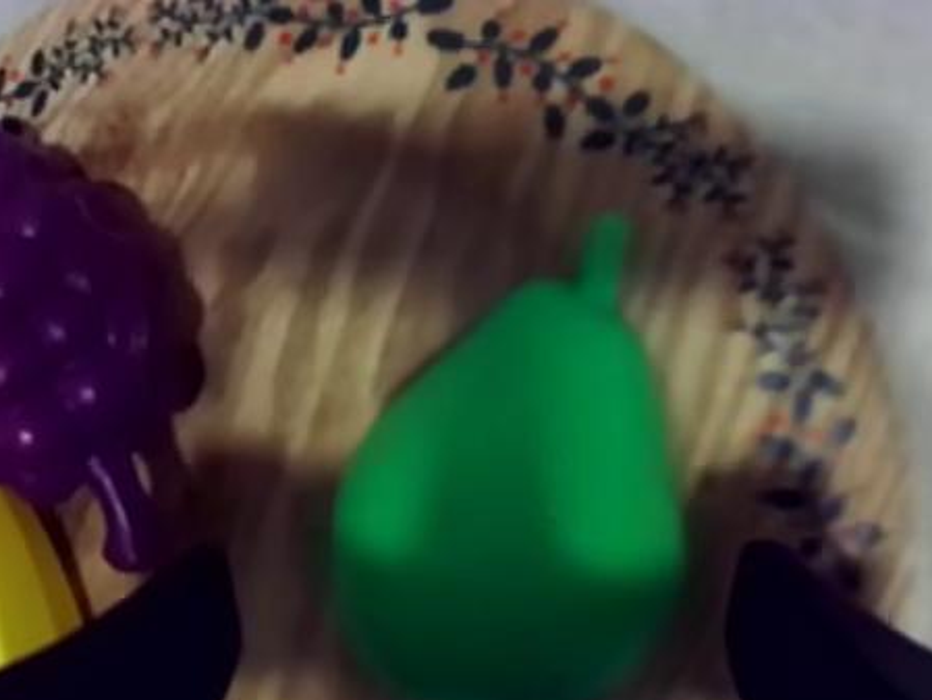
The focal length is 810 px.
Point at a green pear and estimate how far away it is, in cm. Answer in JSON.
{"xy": [519, 520], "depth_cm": 12.1}
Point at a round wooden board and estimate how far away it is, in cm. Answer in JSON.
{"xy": [353, 185], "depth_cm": 17.3}
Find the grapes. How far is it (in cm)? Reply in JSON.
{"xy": [21, 333], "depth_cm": 13.2}
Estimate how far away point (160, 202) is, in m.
0.177
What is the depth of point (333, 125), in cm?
17.2
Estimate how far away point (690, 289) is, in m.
0.164
